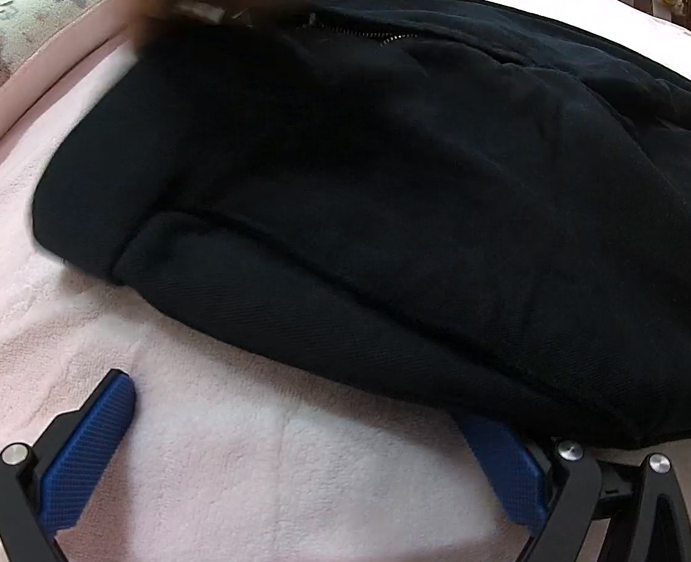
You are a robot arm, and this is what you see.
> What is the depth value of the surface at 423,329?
3.5 in
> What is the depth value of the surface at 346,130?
4.3 in
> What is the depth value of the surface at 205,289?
3.6 in
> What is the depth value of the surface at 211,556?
2.9 in
